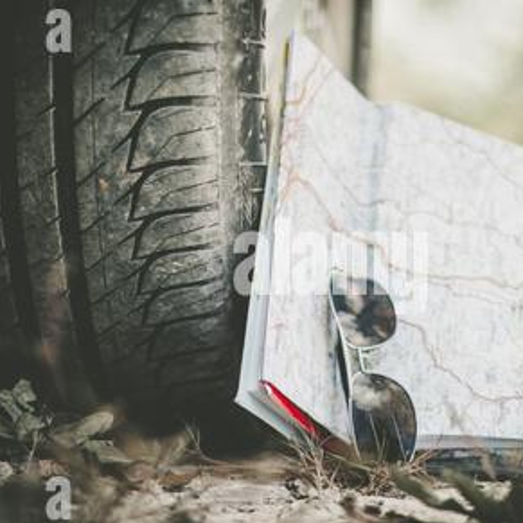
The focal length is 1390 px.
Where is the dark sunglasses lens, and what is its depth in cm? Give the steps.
Pixel: (381, 419)
Opposite edges: (367, 374), (396, 460)
Span in pixels = √((396 − 367)² + (460 − 374)²) = 91 px
Real span ≈ 6.0 cm
Distance = focal length × real span ÷ span in pixels = 1390 × 6.0 ÷ 91 = 91.6 cm
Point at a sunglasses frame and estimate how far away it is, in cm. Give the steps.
Pixel: (360, 356)
Opposite edges: (336, 268), (405, 460)
Span in pixels = √((405 − 336)² + (460 − 268)²) = 204 px
Real span ≈ 13.6 cm
Distance = focal length × real span ÷ span in pixels = 1390 × 13.6 ÷ 204 = 92.7 cm
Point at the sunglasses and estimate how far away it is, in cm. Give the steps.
Pixel: (358, 381)
Opposite edges: (349, 275), (390, 460)
Span in pixels = √((390 − 349)² + (460 − 275)²) = 189 px
Real span ≈ 12.6 cm
Distance = focal length × real span ÷ span in pixels = 1390 × 12.6 ÷ 189 = 92.7 cm
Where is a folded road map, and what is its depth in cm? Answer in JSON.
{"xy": [430, 270], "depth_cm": 98.9}
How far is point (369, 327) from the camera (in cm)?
94.1
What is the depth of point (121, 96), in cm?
84.5
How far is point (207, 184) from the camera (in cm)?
86.8
